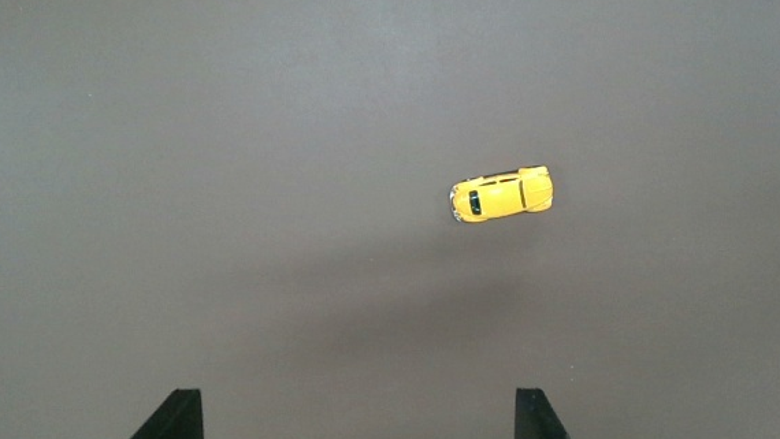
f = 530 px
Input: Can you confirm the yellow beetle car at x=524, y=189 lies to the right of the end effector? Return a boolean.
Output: true
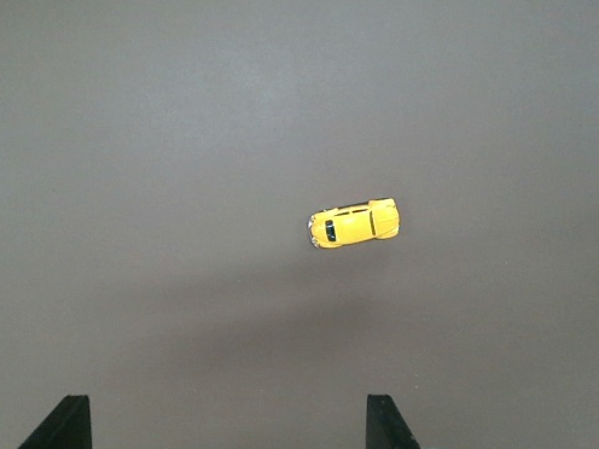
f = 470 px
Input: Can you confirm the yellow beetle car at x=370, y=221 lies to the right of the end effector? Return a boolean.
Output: true
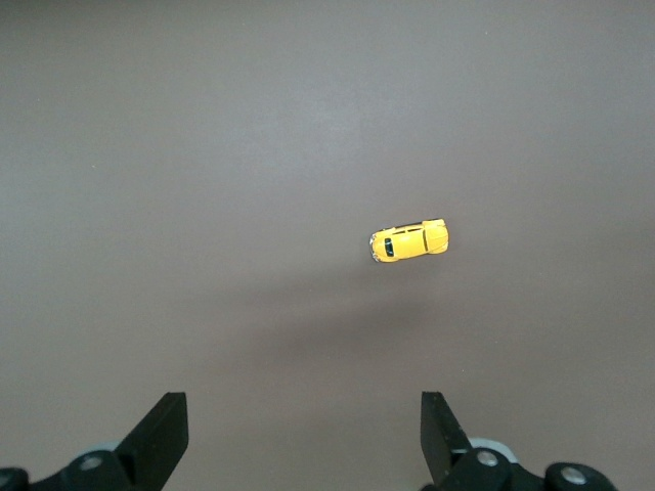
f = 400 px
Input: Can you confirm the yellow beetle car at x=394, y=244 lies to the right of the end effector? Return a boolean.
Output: true
